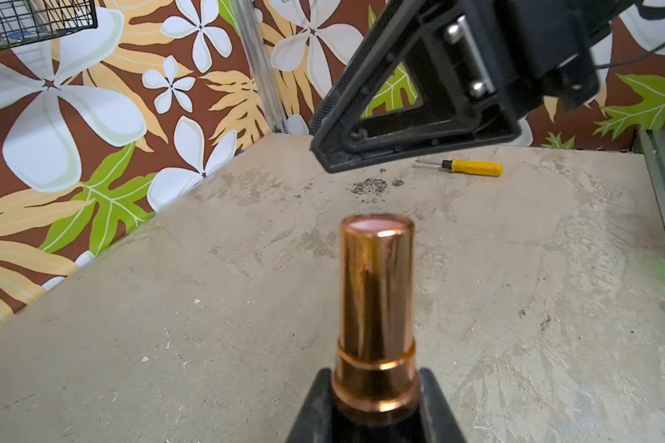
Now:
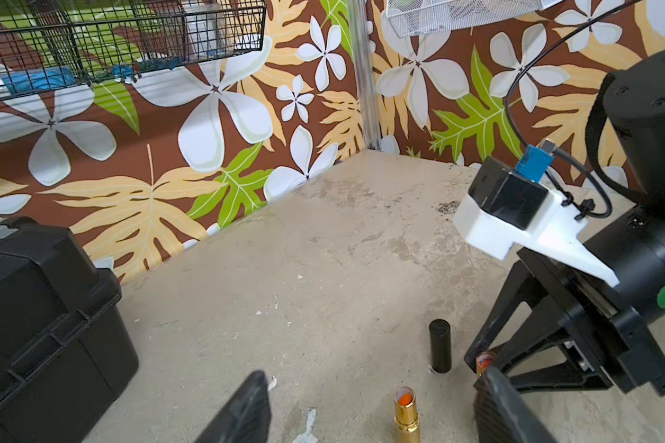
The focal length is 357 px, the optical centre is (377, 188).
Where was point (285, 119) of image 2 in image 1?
[161, 112]
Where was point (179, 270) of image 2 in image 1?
[35, 324]
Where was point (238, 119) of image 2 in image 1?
[93, 118]
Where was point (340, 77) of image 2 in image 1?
[226, 53]
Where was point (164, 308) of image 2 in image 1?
[12, 381]
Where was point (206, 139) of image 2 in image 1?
[50, 150]
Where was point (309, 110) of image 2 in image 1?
[192, 97]
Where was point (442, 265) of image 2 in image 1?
hidden
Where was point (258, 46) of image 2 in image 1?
[90, 22]
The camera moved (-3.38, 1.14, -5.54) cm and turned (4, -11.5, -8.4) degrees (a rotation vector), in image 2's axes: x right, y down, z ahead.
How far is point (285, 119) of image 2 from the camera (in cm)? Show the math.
Match in image 1: (161, 112)
Lens distortion: small
Corrected for the turn = (161, 112) rotated by (-4, 11.5, 8.4) degrees = (261, 121)
Disparity in x = 261 - 285 = -24 px
Pixels from centre = 261 - 377 = -116 px
Depth = (focal length * move right - pixels from centre * move ahead) / disparity = (357 * (-3.38) - (-116) * (-5.54)) / (-24) = (-1206.66 - 642.64) / (-24) = -1849.3 / (-24) = 77.1 cm
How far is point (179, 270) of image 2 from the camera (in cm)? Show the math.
Match in image 1: (35, 324)
Lens distortion: small, but non-square pixels can throw off triangulation
Depth by eye: about 55.1 cm
